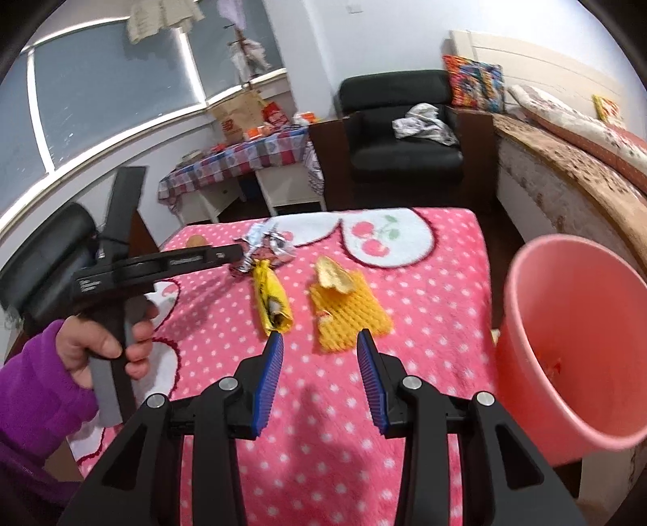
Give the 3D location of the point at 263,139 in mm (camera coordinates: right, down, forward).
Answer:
(-325, -744, 1204)

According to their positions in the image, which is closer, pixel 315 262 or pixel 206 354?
pixel 206 354

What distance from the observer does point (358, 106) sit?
1.322 m

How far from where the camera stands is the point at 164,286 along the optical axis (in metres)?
0.339

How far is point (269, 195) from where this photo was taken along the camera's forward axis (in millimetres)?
1491

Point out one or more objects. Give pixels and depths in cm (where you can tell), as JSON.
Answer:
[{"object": "yellow foam net", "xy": [350, 313]}, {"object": "pink bucket", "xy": [574, 335]}, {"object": "pink polka-dot blanket", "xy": [424, 324], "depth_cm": 19.0}, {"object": "yellow wrapper", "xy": [272, 297], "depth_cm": 22.4}]

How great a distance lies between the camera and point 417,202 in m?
1.144

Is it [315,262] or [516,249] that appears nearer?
[315,262]

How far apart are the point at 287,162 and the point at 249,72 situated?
909mm

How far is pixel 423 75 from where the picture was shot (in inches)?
42.59

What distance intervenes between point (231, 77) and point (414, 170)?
1.850m

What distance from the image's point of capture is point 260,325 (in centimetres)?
23.6

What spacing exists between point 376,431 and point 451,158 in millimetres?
1158

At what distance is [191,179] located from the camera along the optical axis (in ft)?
4.808

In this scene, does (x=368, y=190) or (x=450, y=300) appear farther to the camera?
(x=368, y=190)

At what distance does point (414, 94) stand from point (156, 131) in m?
1.904

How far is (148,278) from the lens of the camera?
0.149m

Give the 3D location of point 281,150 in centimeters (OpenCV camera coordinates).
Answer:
(-21.6, -66.5, 120.8)
